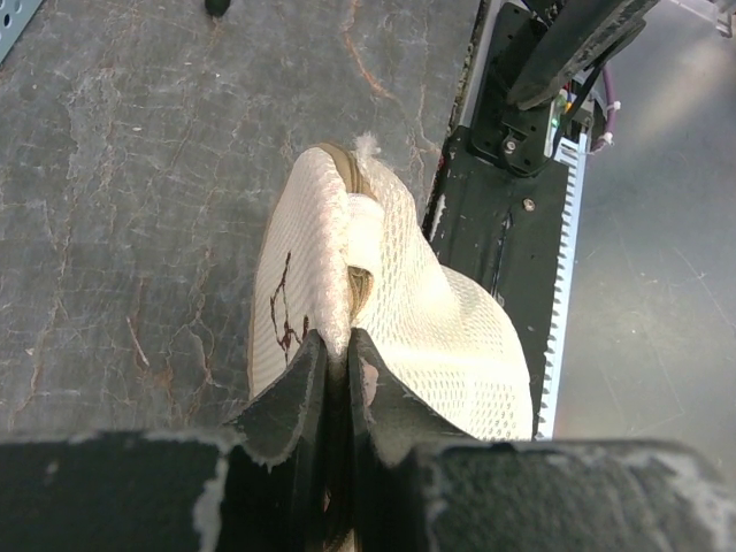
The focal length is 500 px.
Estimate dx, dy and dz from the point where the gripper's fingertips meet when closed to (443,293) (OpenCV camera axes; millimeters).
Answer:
(40, -12, 61)

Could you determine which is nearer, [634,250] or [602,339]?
[602,339]

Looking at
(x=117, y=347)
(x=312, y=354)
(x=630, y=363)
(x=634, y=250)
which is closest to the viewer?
(x=312, y=354)

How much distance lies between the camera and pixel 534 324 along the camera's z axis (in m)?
0.395

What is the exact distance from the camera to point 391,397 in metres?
0.092

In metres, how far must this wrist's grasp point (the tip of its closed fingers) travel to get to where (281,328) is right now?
0.020

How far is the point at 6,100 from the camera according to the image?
32.7cm

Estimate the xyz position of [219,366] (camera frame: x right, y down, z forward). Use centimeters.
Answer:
(-9.5, 5.8, 31.3)

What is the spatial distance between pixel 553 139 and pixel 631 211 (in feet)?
0.358

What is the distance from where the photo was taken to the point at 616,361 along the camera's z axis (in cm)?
40.9

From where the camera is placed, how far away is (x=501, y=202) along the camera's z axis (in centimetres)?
42.9

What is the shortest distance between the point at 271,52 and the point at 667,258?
398mm

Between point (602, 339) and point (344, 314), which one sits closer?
point (344, 314)

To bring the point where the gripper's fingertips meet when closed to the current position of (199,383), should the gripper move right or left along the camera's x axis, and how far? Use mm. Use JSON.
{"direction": "left", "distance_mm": 97}

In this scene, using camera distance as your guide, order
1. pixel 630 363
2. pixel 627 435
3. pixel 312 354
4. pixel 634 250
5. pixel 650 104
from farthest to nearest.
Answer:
pixel 650 104, pixel 634 250, pixel 630 363, pixel 627 435, pixel 312 354

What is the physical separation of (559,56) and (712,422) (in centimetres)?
31.9

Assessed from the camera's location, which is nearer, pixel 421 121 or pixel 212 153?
pixel 212 153

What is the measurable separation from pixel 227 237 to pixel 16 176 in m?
0.140

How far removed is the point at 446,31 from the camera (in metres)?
0.486

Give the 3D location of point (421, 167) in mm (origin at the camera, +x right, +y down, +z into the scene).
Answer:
(44, -91, 418)

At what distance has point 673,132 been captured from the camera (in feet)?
1.756

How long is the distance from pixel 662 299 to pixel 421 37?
0.325 metres

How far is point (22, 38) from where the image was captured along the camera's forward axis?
0.346 m

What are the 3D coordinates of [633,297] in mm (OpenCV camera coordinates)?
(228, 18, 438)

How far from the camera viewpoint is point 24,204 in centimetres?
30.8

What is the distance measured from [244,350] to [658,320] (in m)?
0.351

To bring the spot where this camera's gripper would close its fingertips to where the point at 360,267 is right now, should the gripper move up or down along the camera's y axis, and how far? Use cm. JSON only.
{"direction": "up", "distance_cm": 2.1}
